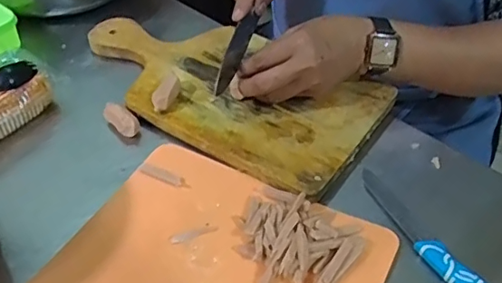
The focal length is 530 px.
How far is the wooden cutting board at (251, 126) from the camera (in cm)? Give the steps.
Edges: (87, 33), (370, 137)
True span ≈ 32.3 cm
Span in pixels = sqrt((370 - 87)^2 + (137 - 33)^2) = 302 px
Distance from the camera = focal length * true span / span in pixels = 530 * 32.3 / 302 = 56.7 cm
